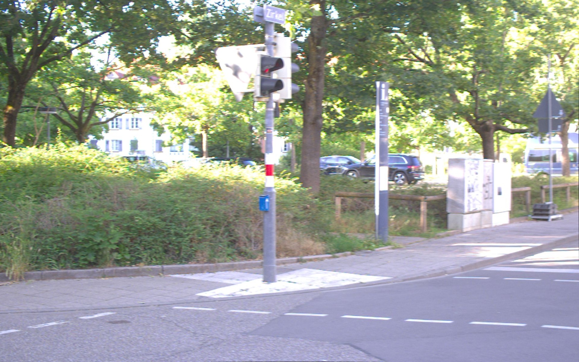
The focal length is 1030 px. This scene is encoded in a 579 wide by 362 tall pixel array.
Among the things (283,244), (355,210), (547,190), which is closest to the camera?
(283,244)

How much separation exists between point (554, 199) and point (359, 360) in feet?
67.4

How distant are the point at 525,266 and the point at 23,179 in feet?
26.6

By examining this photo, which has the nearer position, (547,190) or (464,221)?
(464,221)

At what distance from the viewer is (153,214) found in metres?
13.9

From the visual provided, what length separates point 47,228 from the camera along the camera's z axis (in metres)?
13.5

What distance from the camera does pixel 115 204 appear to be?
556 inches

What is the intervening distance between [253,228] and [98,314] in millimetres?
4374

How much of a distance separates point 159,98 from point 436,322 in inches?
1218

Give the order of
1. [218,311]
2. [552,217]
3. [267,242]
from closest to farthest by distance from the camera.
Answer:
1. [218,311]
2. [267,242]
3. [552,217]

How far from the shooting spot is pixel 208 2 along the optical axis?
2243 cm

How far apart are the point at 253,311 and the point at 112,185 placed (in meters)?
5.79

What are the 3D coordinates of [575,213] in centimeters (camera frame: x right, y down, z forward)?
(773, 97, 2775)

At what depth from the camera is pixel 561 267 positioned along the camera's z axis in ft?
51.1

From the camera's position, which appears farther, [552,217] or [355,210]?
[552,217]

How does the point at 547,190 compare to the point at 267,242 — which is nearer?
the point at 267,242

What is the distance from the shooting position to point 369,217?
827 inches

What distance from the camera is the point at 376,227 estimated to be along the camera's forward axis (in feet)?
67.5

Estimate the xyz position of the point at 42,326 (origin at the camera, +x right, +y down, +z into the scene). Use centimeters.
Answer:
(-242, 146, 1022)

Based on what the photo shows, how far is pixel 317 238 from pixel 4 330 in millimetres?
7102

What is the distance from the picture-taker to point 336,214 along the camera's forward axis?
2139cm

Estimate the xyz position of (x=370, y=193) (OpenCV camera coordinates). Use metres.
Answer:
(1.65, 0.33, 20.69)

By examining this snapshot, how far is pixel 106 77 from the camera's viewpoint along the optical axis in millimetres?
37423
